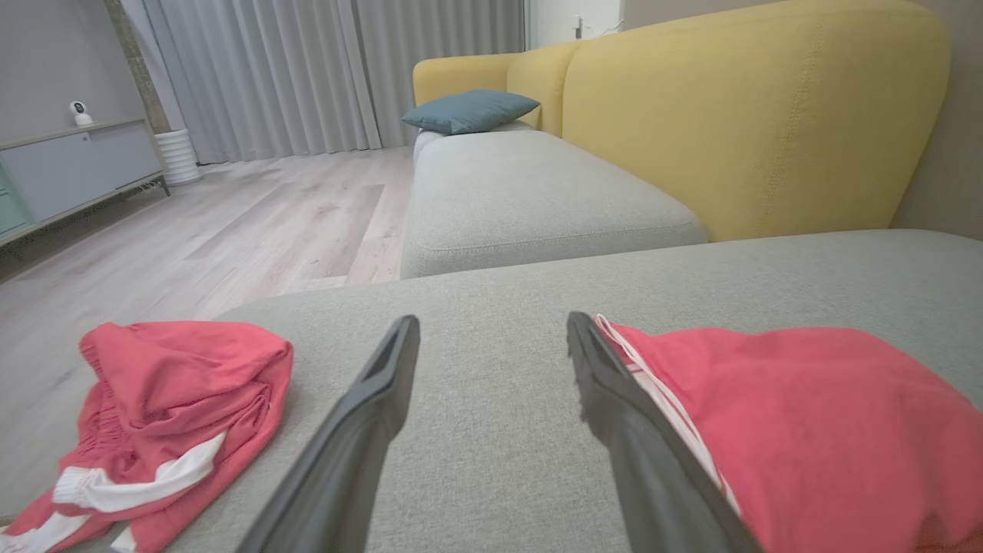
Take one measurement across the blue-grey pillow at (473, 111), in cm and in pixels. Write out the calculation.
True span ≈ 53.8 cm
Opposite edges: (414, 126), (527, 98)
Span in the image = √((527 - 414)² + (126 - 98)²) = 116 px
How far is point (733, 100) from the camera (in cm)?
63.2
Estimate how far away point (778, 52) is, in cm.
54.9
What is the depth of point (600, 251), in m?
0.65
